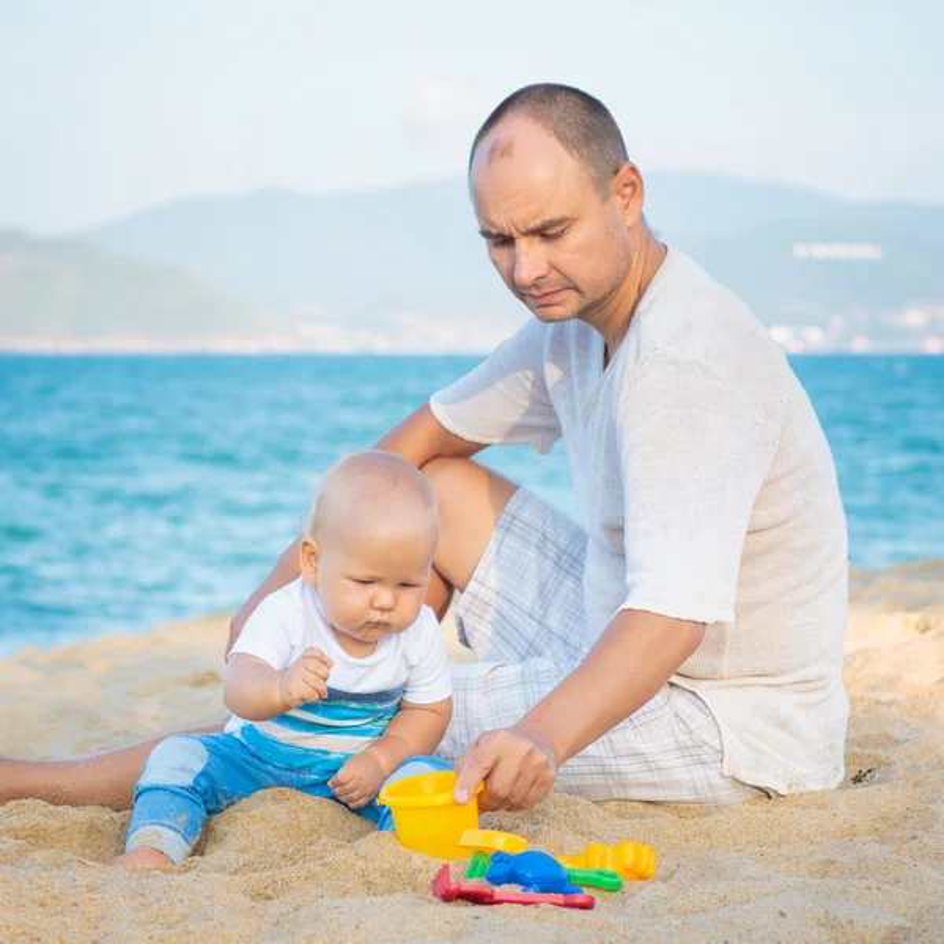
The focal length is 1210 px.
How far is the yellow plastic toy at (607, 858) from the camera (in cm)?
222.1
